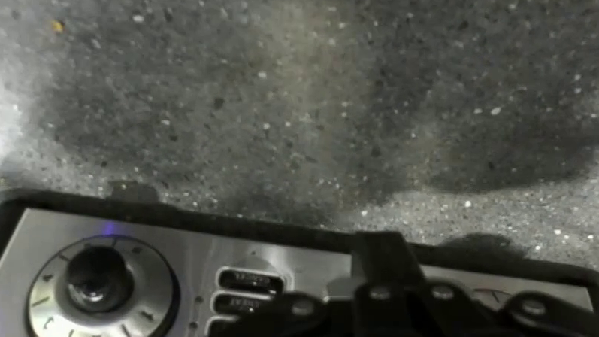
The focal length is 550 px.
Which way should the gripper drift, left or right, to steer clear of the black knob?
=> right
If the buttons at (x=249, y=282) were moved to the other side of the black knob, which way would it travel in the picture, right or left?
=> left
